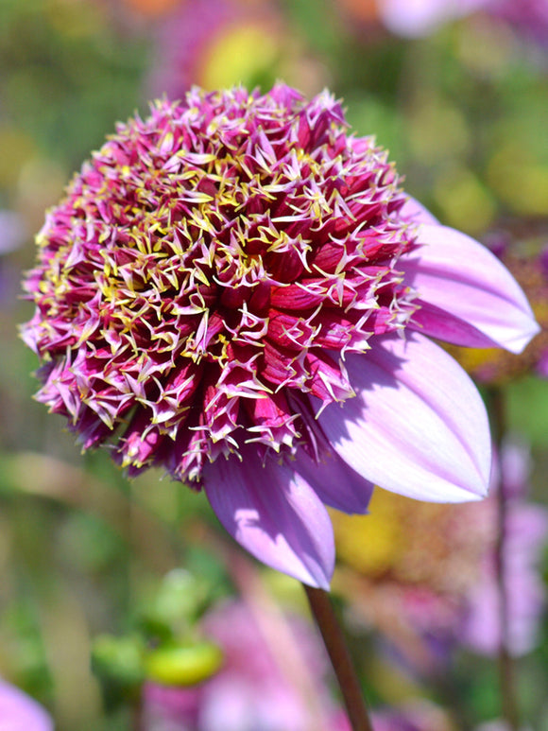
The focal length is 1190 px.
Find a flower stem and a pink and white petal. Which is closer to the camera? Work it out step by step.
Flower stem: at (501, 577), depth ≈ 23.2 cm
Pink and white petal: at (413, 422), depth ≈ 17.9 cm
Depths: 17.9 < 23.2
Answer: pink and white petal
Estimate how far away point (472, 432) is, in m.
0.176
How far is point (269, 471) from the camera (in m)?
0.180
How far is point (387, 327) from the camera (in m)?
0.177
